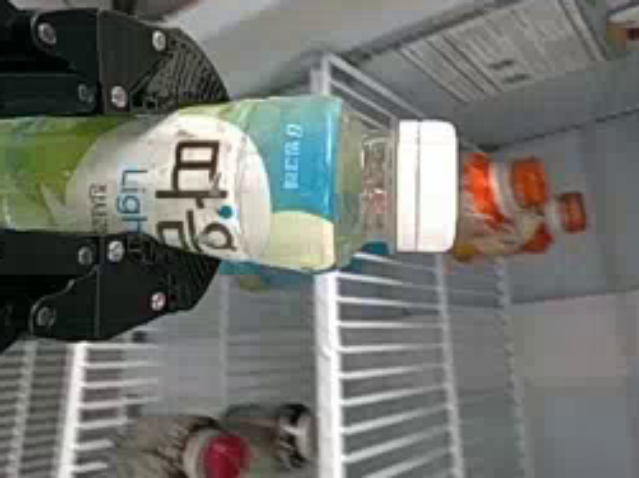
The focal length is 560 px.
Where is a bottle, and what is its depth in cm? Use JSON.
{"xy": [263, 179], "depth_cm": 14.4}
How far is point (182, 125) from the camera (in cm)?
14.9
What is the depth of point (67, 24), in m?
0.119
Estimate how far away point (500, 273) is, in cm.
65.8
